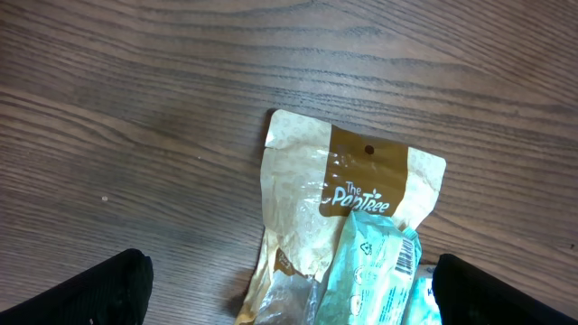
[request] State whether the small teal pack at (377,256) appears left or right of the gripper.
A: left
B: right
[reply] B
[request] How far ahead of the fingertips, along the gripper's axis, is the small teal pack at (377,256)?
A: 5 cm
B: 3 cm
C: 8 cm
D: 2 cm
[reply] C
